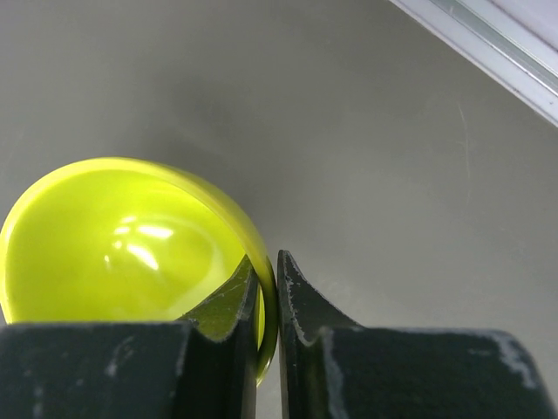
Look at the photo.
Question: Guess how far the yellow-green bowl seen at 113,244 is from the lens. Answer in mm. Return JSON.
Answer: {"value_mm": 159}

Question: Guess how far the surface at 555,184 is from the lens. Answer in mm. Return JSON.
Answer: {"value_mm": 174}

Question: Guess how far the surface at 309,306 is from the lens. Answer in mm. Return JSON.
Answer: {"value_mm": 86}

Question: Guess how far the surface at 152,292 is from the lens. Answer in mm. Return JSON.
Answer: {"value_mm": 164}

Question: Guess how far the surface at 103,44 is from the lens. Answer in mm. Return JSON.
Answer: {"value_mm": 207}

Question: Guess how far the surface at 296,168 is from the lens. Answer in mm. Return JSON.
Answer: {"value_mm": 199}

